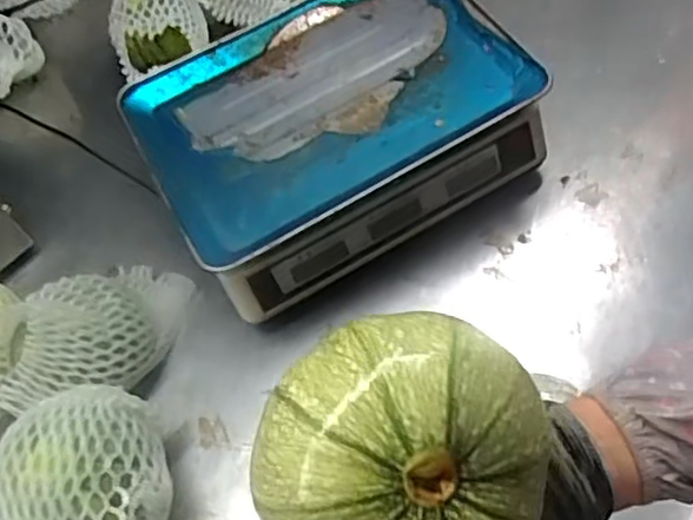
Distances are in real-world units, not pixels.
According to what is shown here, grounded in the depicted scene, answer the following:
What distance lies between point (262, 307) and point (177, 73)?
0.784 feet

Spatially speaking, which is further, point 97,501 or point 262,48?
point 262,48

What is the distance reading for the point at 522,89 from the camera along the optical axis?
605 mm

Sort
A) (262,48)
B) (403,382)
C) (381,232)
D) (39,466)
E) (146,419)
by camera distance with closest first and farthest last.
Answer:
(403,382) → (39,466) → (146,419) → (381,232) → (262,48)

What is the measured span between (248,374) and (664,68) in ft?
1.713

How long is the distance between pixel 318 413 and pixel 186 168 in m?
0.408

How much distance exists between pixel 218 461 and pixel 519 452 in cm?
38.5

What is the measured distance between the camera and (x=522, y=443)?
263 millimetres

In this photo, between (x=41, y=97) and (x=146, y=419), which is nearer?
(x=146, y=419)

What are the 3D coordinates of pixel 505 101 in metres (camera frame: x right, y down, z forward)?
(0.134, -0.133, 0.609)

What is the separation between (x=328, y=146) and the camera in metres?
0.618

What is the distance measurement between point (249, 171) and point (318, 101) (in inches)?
3.53

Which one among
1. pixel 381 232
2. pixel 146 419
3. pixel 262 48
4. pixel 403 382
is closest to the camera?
pixel 403 382

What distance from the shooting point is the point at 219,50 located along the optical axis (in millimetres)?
693

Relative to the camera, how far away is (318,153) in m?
0.617

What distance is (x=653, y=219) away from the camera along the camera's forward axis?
64.7cm

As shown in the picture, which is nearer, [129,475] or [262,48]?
[129,475]

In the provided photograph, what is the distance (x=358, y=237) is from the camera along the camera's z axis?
24.46 inches

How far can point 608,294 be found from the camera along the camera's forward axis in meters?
0.623

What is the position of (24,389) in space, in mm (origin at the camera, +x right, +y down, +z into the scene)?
(-254, 102, 594)

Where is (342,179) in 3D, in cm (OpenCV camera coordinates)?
(-0.3, -6.5, 59.8)

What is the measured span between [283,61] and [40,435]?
1.238 ft

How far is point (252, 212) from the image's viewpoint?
597 millimetres
